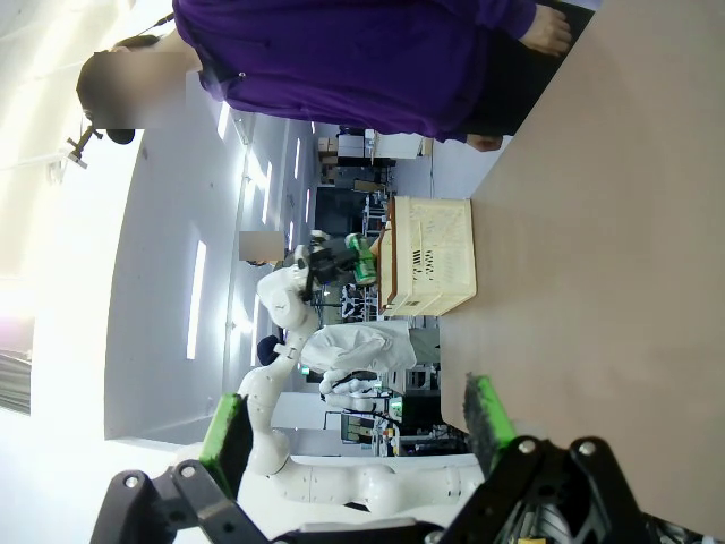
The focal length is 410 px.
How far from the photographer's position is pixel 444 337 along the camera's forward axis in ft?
4.246

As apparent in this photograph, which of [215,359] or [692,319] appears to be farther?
[215,359]

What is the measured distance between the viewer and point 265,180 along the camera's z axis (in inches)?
186.64

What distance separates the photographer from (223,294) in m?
3.725

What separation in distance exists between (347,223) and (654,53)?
16.449 feet

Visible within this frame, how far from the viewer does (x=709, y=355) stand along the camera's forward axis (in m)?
0.266

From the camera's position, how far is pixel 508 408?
29.10 inches

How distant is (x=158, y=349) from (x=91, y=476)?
1026mm

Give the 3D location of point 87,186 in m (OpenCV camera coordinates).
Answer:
(-1.686, -0.578, 2.081)

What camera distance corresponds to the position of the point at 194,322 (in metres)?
3.075

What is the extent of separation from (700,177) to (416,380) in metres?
2.783

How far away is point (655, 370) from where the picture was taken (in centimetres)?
34.4

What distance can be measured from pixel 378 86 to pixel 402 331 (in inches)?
59.02

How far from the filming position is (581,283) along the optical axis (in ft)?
1.664

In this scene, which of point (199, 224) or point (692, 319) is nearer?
point (692, 319)

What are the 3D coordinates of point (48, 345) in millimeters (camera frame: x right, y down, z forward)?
(-1820, 371, 1865)

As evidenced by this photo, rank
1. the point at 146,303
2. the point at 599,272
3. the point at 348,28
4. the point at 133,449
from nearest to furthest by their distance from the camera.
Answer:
the point at 599,272
the point at 348,28
the point at 133,449
the point at 146,303

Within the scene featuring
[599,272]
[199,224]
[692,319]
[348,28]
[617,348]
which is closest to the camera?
[692,319]

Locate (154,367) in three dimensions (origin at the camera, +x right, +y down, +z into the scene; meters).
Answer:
(-1.398, 0.583, 2.479)

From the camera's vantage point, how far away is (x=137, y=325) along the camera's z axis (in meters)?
2.312

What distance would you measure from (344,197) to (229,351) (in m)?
2.561

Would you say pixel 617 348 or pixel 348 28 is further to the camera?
pixel 348 28

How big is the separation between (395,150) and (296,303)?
9.639ft
